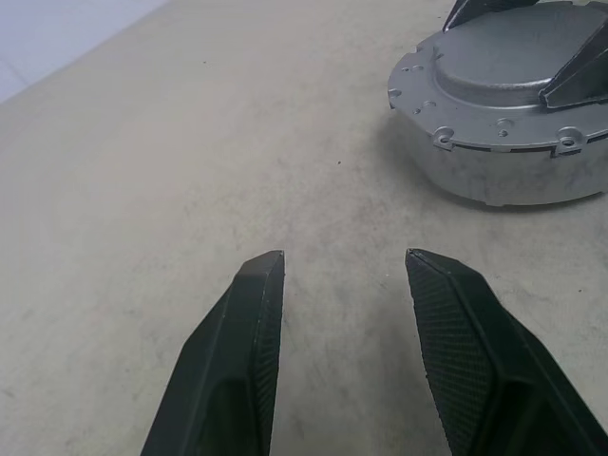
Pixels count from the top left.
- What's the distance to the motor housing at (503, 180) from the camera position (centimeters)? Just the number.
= 11.9
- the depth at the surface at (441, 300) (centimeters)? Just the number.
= 7.8
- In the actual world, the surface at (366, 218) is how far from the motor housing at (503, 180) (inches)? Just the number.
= 2.1
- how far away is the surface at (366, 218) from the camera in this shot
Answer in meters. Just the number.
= 0.152
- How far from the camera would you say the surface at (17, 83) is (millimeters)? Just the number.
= 452
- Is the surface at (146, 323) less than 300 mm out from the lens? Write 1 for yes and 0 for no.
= 1
